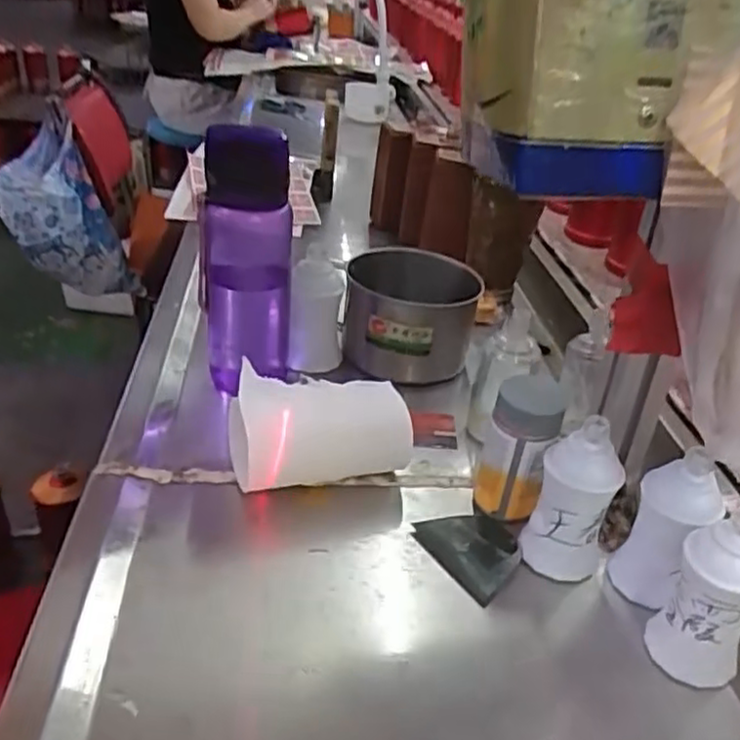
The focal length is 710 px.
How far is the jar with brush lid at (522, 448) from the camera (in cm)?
54.5
